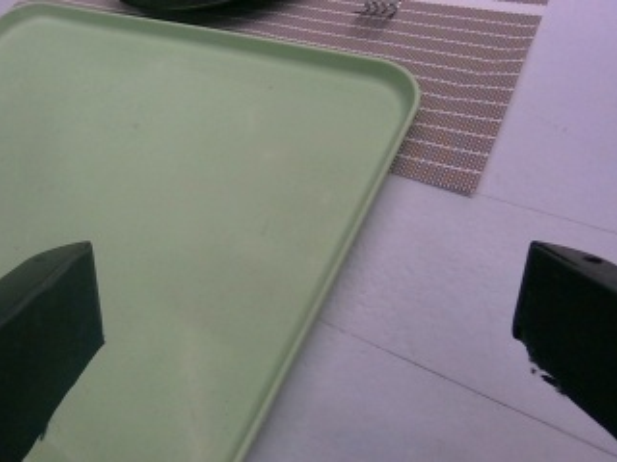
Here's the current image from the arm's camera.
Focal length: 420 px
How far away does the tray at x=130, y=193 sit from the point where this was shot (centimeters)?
23.8 cm.
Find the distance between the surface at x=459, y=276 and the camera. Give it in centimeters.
19.4 cm.
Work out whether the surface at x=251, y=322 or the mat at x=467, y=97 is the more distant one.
The mat at x=467, y=97.
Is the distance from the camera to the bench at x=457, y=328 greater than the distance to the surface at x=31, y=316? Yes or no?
Yes.
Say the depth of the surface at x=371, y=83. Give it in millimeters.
257 mm.
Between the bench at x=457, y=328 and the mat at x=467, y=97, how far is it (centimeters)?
13.7 cm.
